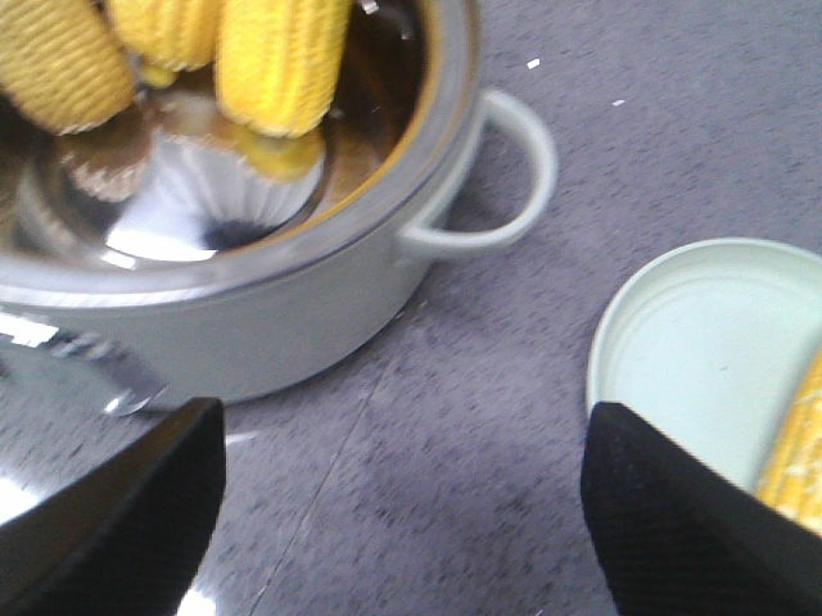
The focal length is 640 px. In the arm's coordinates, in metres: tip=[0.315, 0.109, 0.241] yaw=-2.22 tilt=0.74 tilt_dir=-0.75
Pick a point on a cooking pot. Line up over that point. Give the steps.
Cooking pot: pixel (235, 324)
Going straight down, the gripper lands at: (363, 496)
Error right in the picture ≈ -0.048 m
Error up in the picture ≈ 0.045 m
Picture right, in the arm's axes = (cos(yaw), sin(yaw)) = (cos(-2.22), sin(-2.22)) = (-0.605, -0.797)
Picture up, in the arm's axes = (-sin(yaw), cos(yaw)) = (0.797, -0.605)
Move = error right × picture right + error up × picture up = -0.048 × (-0.605, -0.797) + 0.045 × (0.797, -0.605) = (0.065, 0.011) m
New position = tip + move = (0.315, 0.109) + (0.065, 0.011) = (0.380, 0.120) m
Length of the move = √(0.065² + 0.011²) = 0.066 m
Lined up already (within 0.02 m)? 0.066 ≥ 0.02, so no
